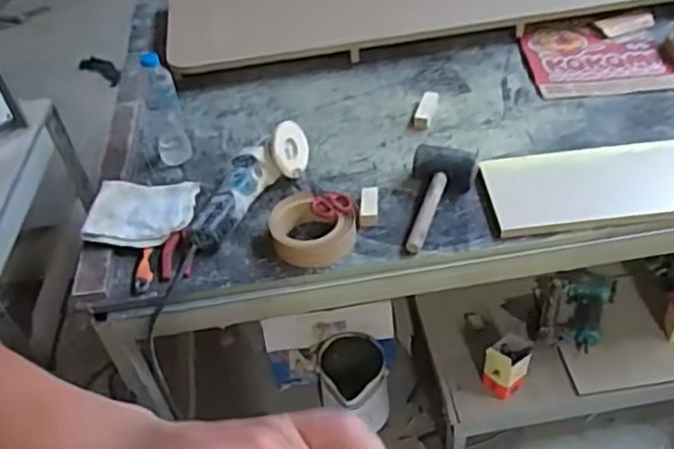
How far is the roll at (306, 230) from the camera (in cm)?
112.3
